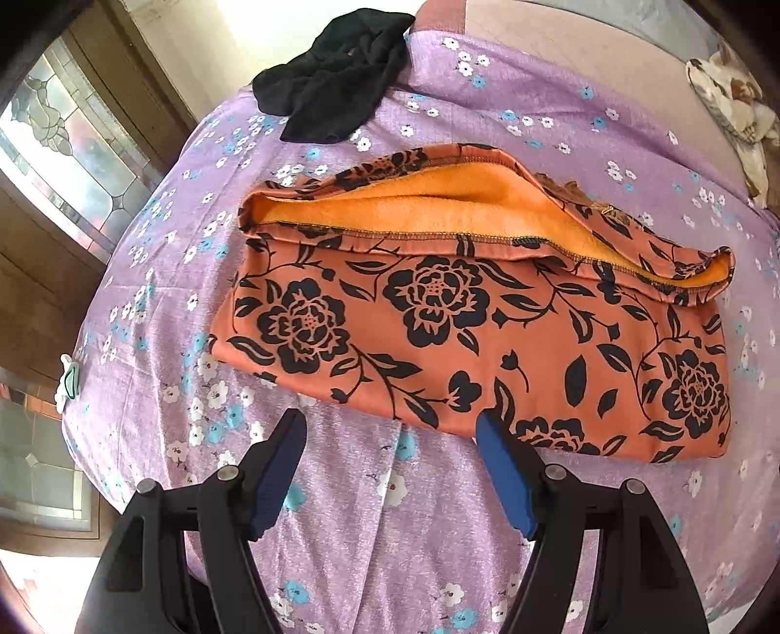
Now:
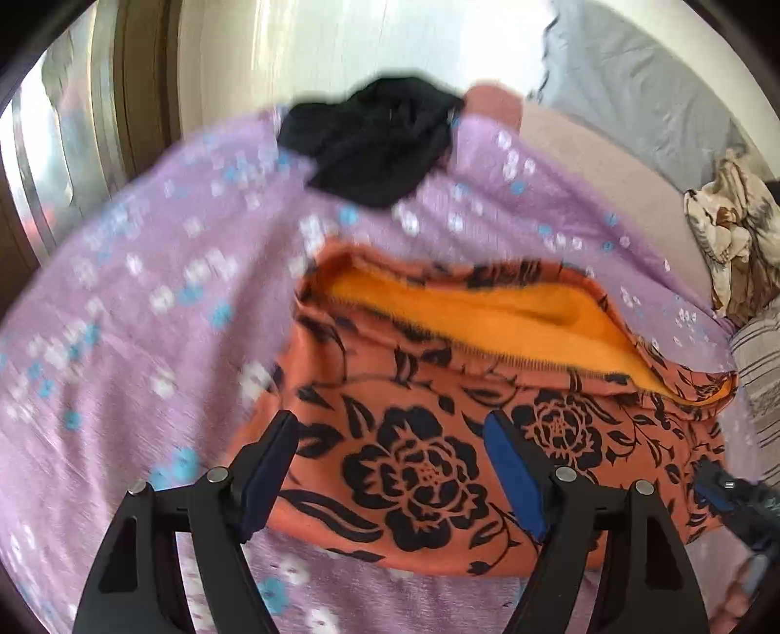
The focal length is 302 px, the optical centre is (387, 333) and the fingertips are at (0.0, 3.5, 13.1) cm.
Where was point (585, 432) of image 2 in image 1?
[467, 292]
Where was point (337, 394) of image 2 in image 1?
[263, 279]
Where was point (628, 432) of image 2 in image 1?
[538, 298]
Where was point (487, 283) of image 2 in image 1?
[361, 181]
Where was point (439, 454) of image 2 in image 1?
[317, 308]
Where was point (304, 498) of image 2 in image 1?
[238, 340]
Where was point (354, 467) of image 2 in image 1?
[264, 319]
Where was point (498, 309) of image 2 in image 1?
[399, 198]
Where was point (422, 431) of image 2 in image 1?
[309, 294]
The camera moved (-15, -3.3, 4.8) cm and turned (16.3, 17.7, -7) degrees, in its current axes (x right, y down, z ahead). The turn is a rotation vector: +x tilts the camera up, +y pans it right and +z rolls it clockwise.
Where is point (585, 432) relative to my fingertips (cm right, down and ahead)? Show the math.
In image 1: (467, 292)
Lens distortion: too large to triangulate
Estimated depth ≈ 17.6 cm
Right of the camera ≈ 14.4 cm
Down from the camera ≈ 7.2 cm
From the fingertips = (right, down, depth) - fingertips = (14.4, 7.2, 17.6) - (0.0, 3.5, 13.1) = (14.4, 3.7, 4.5) cm
Would the fingertips close on that exact spot? no
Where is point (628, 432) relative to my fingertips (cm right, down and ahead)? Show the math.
In image 1: (538, 298)
Lens distortion: too large to triangulate
Estimated depth ≈ 17.8 cm
Right of the camera ≈ 19.7 cm
Down from the camera ≈ 8.1 cm
From the fingertips = (right, down, depth) - fingertips = (19.7, 8.1, 17.8) - (0.0, 3.5, 13.1) = (19.7, 4.6, 4.7) cm
Would the fingertips close on that exact spot? no
